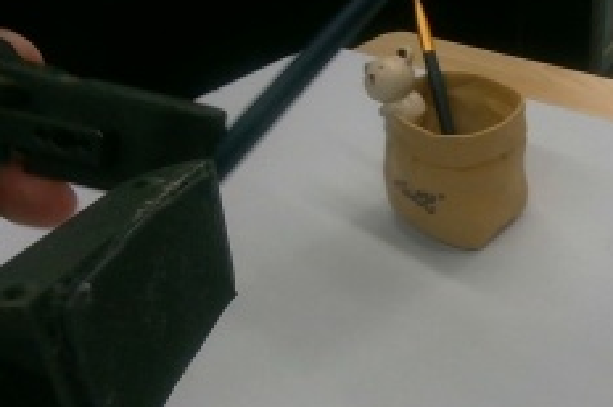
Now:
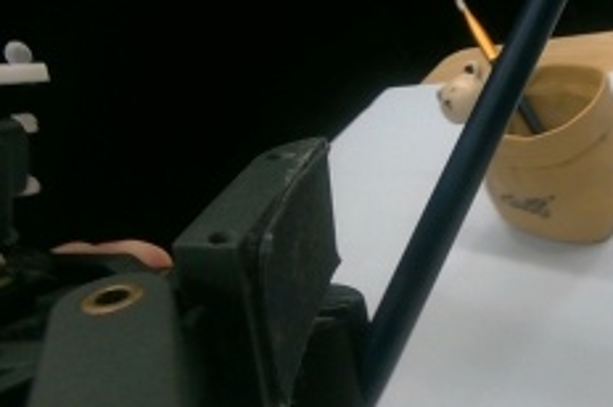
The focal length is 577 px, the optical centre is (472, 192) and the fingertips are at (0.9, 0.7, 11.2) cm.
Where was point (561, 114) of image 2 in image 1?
[473, 123]
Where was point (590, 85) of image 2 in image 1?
[507, 105]
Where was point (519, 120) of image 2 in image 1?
[433, 116]
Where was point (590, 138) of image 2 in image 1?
[492, 153]
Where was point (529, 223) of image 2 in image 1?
[414, 214]
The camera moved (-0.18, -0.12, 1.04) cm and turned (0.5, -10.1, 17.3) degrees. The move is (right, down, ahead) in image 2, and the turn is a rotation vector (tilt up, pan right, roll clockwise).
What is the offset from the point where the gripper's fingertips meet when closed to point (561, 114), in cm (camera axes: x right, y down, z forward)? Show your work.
Match in image 1: (473, 123)
Lens distortion: small
Corrected for the turn = (473, 123) rotated by (-0.5, 10.1, -17.3) degrees = (554, 115)
Disparity in x = 554 - 561 = -7 px, too small to triangulate
Depth by eye ≈ 32.7 cm
Right of the camera = (x - centre x) · depth / focal length = (561 - 472) · 32.7 / 577 = 5.0 cm
Down from the camera = (y - centre y) · depth / focal length = (114 - 192) · 32.7 / 577 = -4.4 cm
Offset = (right, down, depth) - fingertips = (5.0, -4.4, 32.7) - (0.9, 0.7, 11.2) = (4.1, -5.1, 21.5) cm
Between the fingers? no
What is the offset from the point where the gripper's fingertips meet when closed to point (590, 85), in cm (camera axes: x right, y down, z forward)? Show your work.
Match in image 1: (507, 105)
Lens distortion: small
Corrected for the turn = (507, 105) rotated by (-0.5, 10.1, -17.3) degrees = (582, 86)
Disparity in x = 582 - 590 = -8 px, too small to triangulate
Depth by eye ≈ 30.5 cm
Right of the camera = (x - centre x) · depth / focal length = (590 - 472) · 30.5 / 577 = 6.2 cm
Down from the camera = (y - centre y) · depth / focal length = (85 - 192) · 30.5 / 577 = -5.7 cm
Offset = (right, down, depth) - fingertips = (6.2, -5.7, 30.5) - (0.9, 0.7, 11.2) = (5.3, -6.4, 19.3) cm
Between the fingers? no
